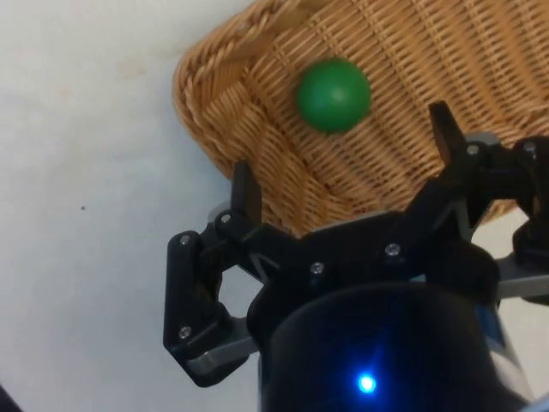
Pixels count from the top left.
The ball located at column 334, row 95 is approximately 1.8 in in width.
